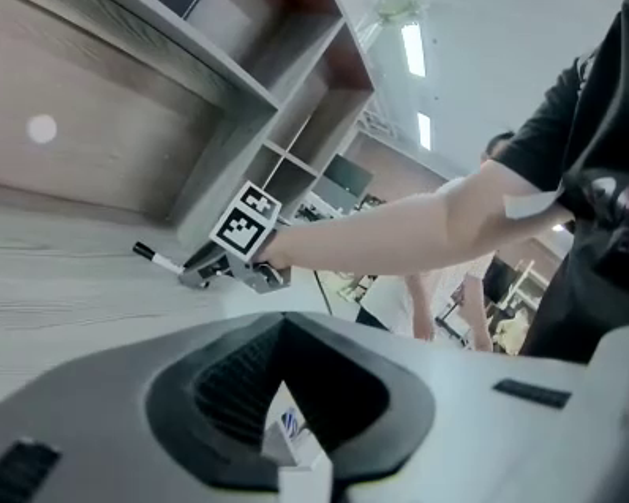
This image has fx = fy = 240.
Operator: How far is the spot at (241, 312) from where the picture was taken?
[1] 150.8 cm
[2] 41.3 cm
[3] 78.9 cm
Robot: [2] 41.3 cm
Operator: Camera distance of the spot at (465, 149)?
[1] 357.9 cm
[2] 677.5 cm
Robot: [1] 357.9 cm
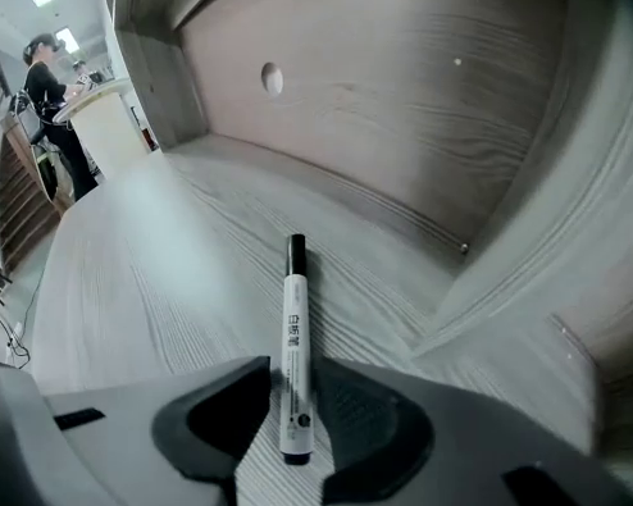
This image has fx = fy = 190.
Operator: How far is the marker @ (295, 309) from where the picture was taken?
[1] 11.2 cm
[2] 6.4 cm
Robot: [1] 11.2 cm
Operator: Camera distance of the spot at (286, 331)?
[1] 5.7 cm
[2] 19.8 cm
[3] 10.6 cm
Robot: [3] 10.6 cm
